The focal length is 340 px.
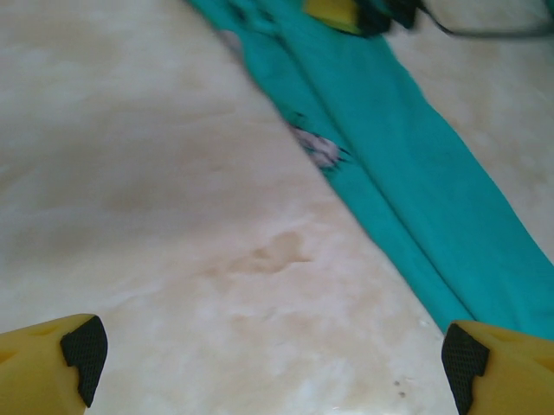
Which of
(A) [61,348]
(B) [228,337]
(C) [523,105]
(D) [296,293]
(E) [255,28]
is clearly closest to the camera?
(A) [61,348]

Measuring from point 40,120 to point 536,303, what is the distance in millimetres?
418

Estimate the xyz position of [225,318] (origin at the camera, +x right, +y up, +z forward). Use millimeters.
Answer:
(-30, -72, 226)

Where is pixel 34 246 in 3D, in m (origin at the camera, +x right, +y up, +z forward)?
(-0.144, -0.022, 0.204)

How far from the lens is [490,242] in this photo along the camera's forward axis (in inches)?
11.95

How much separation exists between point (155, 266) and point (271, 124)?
0.138m

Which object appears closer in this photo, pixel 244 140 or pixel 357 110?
pixel 244 140

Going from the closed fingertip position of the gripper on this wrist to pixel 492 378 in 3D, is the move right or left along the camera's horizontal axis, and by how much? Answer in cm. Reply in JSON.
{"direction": "right", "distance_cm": 4.9}

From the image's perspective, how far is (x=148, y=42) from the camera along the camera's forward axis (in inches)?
10.11

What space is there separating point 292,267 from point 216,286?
5.6cm

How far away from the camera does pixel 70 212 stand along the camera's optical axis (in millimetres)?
214

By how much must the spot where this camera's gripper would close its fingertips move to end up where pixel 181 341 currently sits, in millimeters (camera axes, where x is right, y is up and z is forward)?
(-58, -49, 121)

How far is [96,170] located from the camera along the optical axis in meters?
0.225

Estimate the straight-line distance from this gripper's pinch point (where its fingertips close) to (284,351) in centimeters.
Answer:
15.2

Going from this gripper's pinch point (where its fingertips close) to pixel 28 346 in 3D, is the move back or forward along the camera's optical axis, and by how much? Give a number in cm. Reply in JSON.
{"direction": "back", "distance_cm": 2.1}

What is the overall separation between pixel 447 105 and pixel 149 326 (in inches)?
12.88

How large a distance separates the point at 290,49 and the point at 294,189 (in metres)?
0.115

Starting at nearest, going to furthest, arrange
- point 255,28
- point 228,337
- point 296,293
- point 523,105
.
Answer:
point 228,337 → point 296,293 → point 255,28 → point 523,105

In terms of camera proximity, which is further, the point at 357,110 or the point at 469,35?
the point at 469,35

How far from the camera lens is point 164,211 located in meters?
0.231

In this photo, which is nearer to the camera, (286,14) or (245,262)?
(245,262)

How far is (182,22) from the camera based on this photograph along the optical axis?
0.269m

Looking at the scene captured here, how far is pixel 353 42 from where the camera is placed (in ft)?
0.984

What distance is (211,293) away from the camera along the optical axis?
8.95 inches

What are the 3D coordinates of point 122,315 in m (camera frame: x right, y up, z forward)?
(-0.092, -0.065, 0.209)

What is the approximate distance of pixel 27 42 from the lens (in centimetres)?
23.1

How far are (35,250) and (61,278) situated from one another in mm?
23
